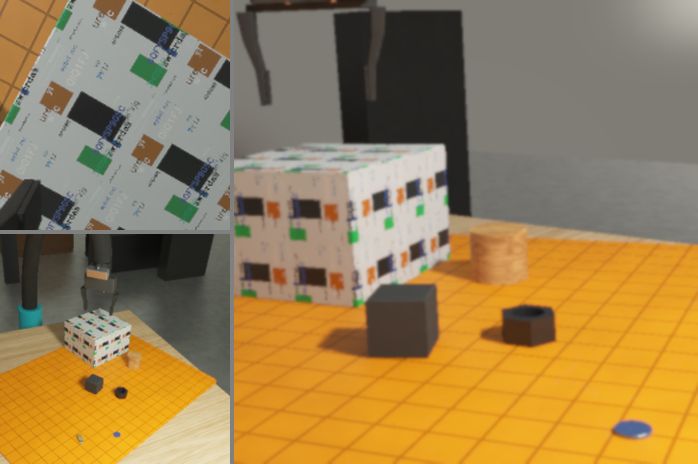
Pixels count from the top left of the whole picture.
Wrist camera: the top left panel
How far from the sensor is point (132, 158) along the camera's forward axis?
0.184 m

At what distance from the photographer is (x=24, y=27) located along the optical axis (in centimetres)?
26.8

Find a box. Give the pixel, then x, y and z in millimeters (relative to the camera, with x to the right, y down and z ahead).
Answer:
(139, 157), at (12, 21, 184)

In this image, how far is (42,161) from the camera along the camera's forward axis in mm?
184

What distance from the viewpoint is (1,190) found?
0.612 ft

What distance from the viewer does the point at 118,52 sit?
0.174 meters

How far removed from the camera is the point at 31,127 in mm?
181

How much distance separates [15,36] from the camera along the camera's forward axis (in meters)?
0.270
